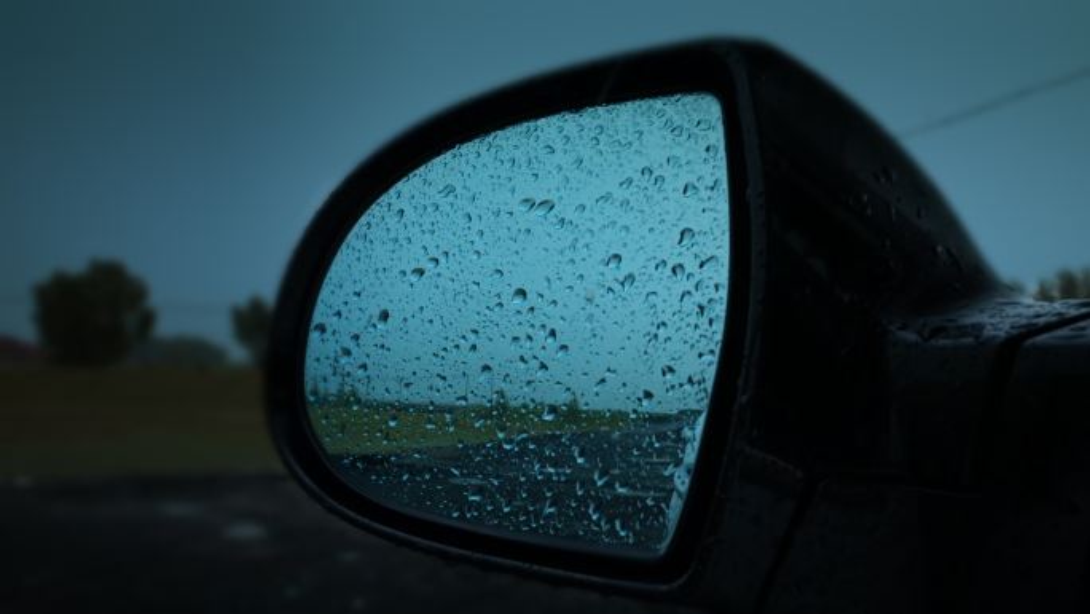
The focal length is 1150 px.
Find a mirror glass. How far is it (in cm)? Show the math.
Pixel: (534, 327)
Opposite edges: (397, 506), (709, 94)
Apparent size = sqrt((709 - 397)^2 + (506 - 94)^2) = 517 px
Physical size ≈ 18.5 cm
Distance = focal length * physical size / apparent size = 1150 * 18.5 / 517 = 41.2 cm
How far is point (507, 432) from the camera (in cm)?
39.5
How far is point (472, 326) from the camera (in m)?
0.426
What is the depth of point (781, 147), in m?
0.352
